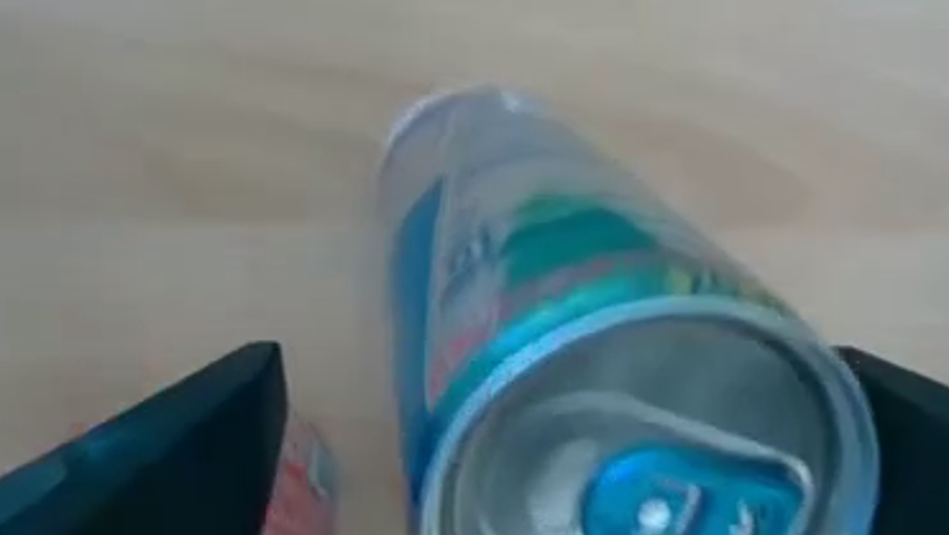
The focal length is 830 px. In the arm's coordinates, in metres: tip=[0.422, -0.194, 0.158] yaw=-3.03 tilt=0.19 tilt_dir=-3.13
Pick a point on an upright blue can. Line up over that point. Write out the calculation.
Upright blue can: pixel (612, 418)
Where the gripper would land: (554, 380)
Gap right in the picture: about -0.001 m
Gap up in the picture: about 0.009 m (measured parallel to the ground, though from here the point appears below the landing spot)
Picture right, in the arm's axes = (cos(yaw), sin(yaw)) = (cos(-3.03), sin(-3.03)) = (-0.994, -0.111)
Picture up, in the arm's axes = (-sin(yaw), cos(yaw)) = (0.111, -0.994)
Move = gap right * picture right + gap up * picture up = -0.001 * (-0.994, -0.111) + 0.009 * (0.111, -0.994) = (0.002, -0.009) m
Target = tip + move = (0.422, -0.194) + (0.002, -0.009) = (0.424, -0.203) m
Length of the move = sqrt(0.002^2 + (-0.009)^2) = 0.009 m
Lined up before the move (within 0.02 m)? 0.009 < 0.02, so yes
